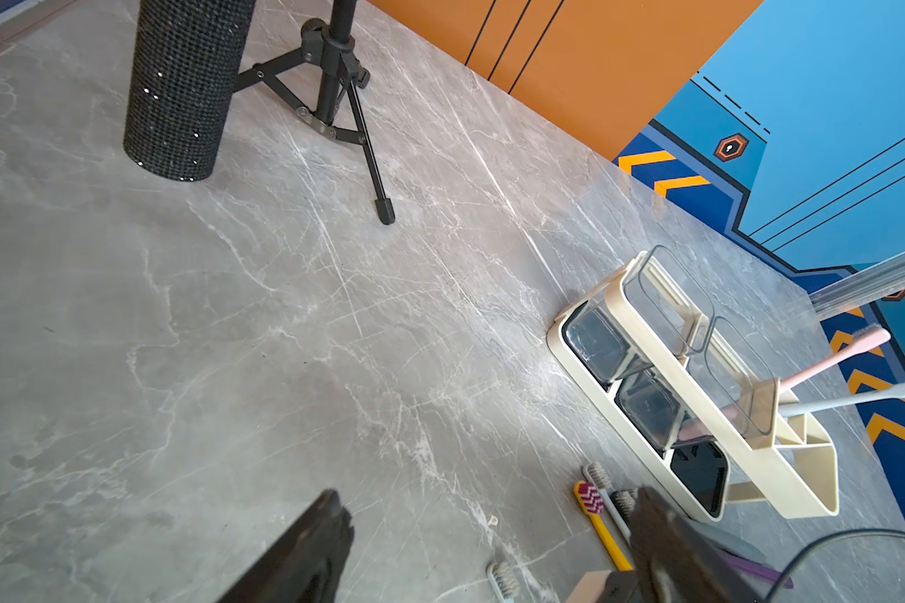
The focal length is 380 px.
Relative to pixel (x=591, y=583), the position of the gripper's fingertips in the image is higher.
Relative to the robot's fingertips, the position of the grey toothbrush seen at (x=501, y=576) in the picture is lower.
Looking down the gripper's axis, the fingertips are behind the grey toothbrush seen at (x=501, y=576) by 0.085 m.
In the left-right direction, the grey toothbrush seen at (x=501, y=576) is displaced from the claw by 0.006 m to the right.
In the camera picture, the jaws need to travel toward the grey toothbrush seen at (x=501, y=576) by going down.
